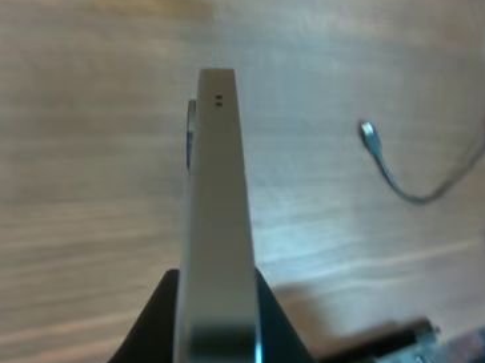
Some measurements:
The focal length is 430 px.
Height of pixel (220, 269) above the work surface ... 8 in
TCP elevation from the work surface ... 7 in
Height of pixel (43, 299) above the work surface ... 0 in
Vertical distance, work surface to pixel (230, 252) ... 8 in
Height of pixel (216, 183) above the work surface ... 7 in
